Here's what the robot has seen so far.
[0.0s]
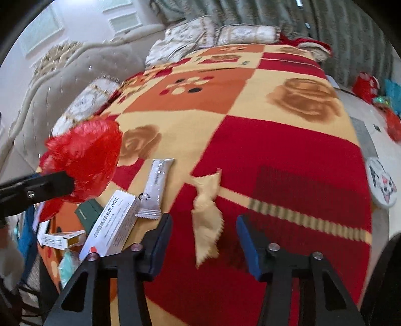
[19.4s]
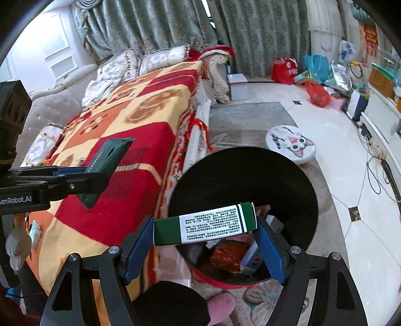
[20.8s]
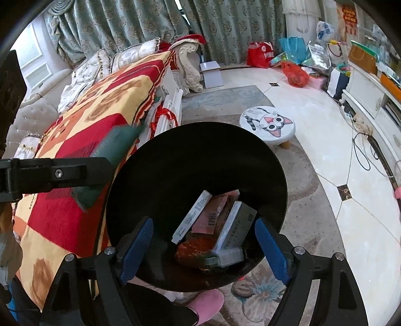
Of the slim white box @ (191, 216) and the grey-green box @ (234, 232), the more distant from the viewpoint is the slim white box.
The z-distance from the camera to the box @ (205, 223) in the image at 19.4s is 4 inches.
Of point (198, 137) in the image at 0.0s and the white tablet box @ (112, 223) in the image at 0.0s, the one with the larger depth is point (198, 137) in the image at 0.0s.
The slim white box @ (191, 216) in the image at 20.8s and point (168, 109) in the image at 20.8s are 22 inches apart.
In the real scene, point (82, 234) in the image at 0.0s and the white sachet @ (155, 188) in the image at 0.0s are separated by 5 inches, point to point.
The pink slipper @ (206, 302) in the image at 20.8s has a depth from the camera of 16 inches.
